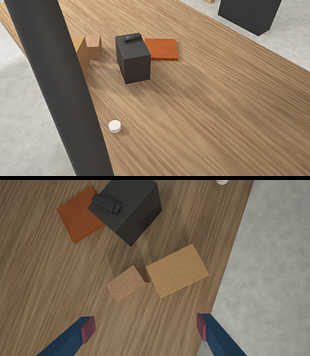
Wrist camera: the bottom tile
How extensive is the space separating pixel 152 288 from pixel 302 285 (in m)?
1.278

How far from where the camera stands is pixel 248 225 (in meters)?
1.127

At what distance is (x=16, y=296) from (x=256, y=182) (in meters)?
0.690

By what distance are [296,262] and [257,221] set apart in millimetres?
402

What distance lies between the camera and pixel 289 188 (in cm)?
111.9

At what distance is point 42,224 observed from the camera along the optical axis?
1.148ft

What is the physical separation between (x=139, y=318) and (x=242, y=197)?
1.038ft

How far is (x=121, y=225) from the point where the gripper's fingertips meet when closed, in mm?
174

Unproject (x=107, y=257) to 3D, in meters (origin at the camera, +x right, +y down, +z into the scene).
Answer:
(-0.105, -0.023, 0.313)

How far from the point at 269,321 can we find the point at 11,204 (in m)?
1.454

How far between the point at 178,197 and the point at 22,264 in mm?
395

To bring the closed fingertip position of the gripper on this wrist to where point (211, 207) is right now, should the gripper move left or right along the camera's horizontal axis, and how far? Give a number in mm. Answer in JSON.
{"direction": "right", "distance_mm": 121}

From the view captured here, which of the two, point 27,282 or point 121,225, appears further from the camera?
point 27,282

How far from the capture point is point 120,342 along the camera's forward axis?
28.4cm

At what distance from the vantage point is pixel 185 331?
26.9 centimetres

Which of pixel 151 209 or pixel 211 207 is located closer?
pixel 151 209

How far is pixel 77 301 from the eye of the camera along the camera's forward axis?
0.310 meters

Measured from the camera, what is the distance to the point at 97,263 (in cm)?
31.5

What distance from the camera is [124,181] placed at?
0.773 ft

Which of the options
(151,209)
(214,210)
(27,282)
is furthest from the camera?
(27,282)

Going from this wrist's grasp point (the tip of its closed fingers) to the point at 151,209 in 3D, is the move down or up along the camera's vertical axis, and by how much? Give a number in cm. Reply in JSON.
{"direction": "up", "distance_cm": 14.5}

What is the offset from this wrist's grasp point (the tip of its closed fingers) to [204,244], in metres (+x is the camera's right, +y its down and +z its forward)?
(0.105, -0.083, 0.187)

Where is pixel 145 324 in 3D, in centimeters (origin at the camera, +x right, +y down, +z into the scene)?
(-1.9, 11.1, 28.2)

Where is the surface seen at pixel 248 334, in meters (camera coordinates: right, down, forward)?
(0.669, 0.470, 1.025)

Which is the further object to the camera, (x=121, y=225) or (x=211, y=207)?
(x=211, y=207)

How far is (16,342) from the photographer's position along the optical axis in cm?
31.7

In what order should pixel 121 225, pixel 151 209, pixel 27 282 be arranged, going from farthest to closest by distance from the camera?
pixel 27 282
pixel 151 209
pixel 121 225
